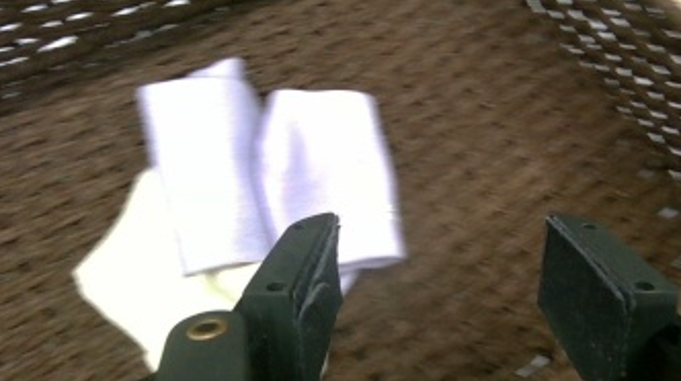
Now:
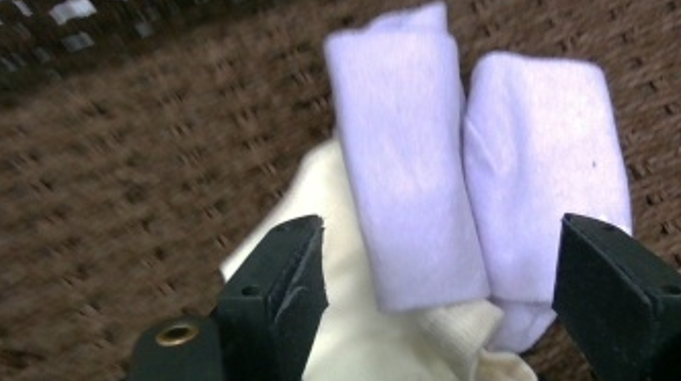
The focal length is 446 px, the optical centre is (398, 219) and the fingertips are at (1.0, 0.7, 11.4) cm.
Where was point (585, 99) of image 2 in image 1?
[356, 116]
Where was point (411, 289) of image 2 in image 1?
[205, 256]
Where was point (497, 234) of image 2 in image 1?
[277, 215]
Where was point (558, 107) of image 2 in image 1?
[332, 123]
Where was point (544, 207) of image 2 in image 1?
[320, 196]
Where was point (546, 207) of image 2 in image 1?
[322, 196]
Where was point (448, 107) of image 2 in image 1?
[237, 128]
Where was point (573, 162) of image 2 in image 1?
[346, 161]
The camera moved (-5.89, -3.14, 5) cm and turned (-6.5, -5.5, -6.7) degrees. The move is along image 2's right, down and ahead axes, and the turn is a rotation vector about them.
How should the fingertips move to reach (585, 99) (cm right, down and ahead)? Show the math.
Match in image 1: (356, 116)
Lens distortion: small
Corrected for the turn = (356, 116) rotated by (6.5, 5.5, 6.7) degrees = (414, 60)
Parallax in x = 414 - 585 = -171 px
Pixels from centre = 414 - 398 = 16 px
Depth = (focal length * move right - pixels from centre * move ahead) / parallax = (446 * (-5.89) - 16 * 5) / (-171) = (-2626.94 - 80) / (-171) = -2706.94 / (-171) = 15.8 cm
Right of the camera = (x - centre x) * depth / focal length = (585 - 398) * 15.8 / 446 = 6.6 cm
Down from the camera = (y - centre y) * depth / focal length = (99 - 219) * 15.8 / 446 = -4.3 cm
From the fingertips = (right, down, depth) - fingertips = (6.6, -4.3, 15.8) - (1.0, 0.7, 11.4) = (5.6, -5.0, 4.4) cm
Between the fingers? no
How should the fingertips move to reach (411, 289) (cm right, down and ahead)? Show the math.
Match in image 1: (205, 256)
Lens distortion: small
Corrected for the turn = (205, 256) rotated by (6.5, 5.5, 6.7) degrees = (254, 185)
Parallax in x = 254 - 411 = -157 px
Pixels from centre = 254 - 398 = -144 px
Depth = (focal length * move right - pixels from centre * move ahead) / parallax = (446 * (-5.89) - (-144) * 5) / (-157) = (-2626.94 - (-720)) / (-157) = -1906.94 / (-157) = 12.1 cm
Right of the camera = (x - centre x) * depth / focal length = (411 - 398) * 12.1 / 446 = 0.4 cm
Down from the camera = (y - centre y) * depth / focal length = (289 - 219) * 12.1 / 446 = 1.9 cm
From the fingertips = (right, down, depth) - fingertips = (0.4, 1.9, 12.1) - (1.0, 0.7, 11.4) = (-0.6, 1.2, 0.7) cm
Between the fingers? maybe
